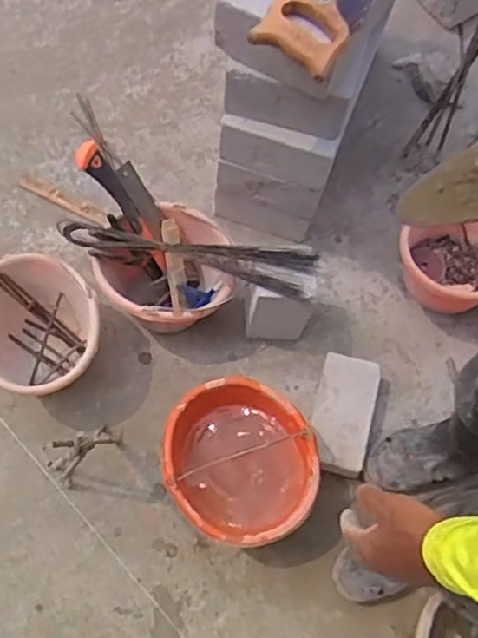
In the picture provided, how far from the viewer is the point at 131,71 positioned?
1.493 metres

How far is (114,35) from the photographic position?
1528 millimetres

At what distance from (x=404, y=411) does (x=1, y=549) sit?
772mm

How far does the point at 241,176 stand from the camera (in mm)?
1191

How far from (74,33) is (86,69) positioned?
0.420 feet

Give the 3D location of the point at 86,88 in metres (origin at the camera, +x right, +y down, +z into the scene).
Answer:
(-0.362, -0.547, 1.465)

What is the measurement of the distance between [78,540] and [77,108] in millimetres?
945

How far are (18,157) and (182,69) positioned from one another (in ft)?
1.481

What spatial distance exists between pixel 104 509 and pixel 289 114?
75.2cm

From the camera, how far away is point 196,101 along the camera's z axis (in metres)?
1.474

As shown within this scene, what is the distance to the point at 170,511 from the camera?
114.0 cm

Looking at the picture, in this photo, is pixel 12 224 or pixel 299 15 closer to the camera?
pixel 299 15

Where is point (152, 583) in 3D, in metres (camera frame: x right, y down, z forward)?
(-0.149, 0.450, 1.087)

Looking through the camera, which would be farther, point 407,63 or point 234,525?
point 407,63

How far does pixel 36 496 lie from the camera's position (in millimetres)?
1120

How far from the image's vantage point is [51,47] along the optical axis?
150.9 cm

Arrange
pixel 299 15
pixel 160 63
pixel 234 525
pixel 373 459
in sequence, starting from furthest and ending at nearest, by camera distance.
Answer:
pixel 160 63
pixel 373 459
pixel 234 525
pixel 299 15

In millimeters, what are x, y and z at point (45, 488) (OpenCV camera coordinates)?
(-348, 304, 1125)

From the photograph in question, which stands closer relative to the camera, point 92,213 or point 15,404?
point 15,404

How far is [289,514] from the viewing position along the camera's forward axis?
1.029m

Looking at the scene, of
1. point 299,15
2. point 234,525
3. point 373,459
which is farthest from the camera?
point 373,459

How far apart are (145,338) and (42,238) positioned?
313 millimetres

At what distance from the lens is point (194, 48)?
1.530 meters
